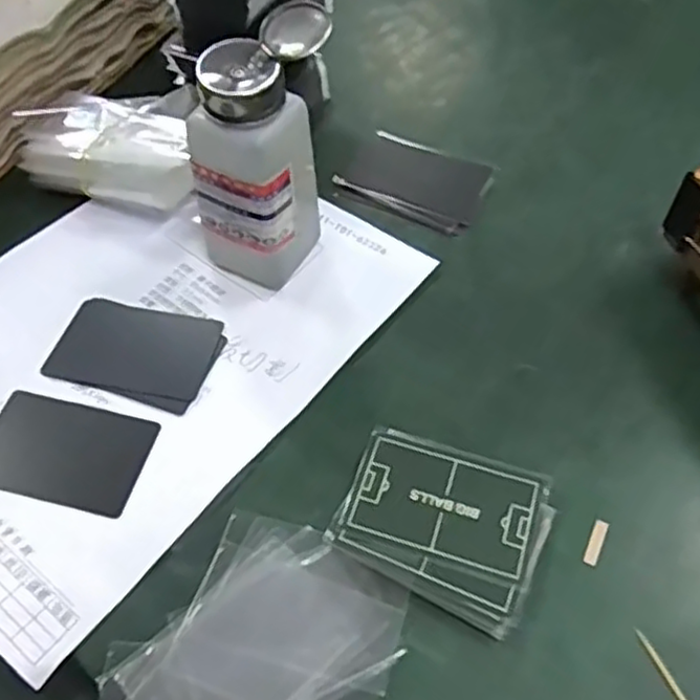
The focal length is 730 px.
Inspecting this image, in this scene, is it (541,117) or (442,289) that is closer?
(442,289)

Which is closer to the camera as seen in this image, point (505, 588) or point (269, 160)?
point (505, 588)

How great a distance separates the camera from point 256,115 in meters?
0.351

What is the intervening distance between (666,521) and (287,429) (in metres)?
0.188

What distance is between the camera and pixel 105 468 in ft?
1.185

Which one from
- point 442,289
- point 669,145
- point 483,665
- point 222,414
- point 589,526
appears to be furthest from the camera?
point 669,145

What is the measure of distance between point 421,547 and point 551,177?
268 mm

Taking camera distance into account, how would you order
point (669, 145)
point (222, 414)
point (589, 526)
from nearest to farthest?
point (589, 526) < point (222, 414) < point (669, 145)

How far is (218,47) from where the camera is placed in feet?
1.150

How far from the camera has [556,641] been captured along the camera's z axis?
0.312 metres

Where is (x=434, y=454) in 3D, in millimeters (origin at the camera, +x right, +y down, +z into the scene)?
(41, 51, 357)

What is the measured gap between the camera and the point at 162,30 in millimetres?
556

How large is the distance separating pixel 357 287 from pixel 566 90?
232 millimetres

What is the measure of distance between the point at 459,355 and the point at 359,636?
0.157 meters

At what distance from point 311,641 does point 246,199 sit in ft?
0.699

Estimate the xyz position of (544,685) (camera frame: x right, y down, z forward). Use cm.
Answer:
(8.1, 14.0, 30.4)

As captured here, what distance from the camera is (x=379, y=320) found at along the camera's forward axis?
41.1cm

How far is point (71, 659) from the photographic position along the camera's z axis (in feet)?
1.023

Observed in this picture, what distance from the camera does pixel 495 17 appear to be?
1.925 ft

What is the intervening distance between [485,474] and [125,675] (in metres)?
0.182

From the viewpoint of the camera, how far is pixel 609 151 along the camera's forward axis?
48.1 cm

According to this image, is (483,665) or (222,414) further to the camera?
(222,414)

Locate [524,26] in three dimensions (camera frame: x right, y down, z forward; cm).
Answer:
(13.8, -25.5, 57.7)
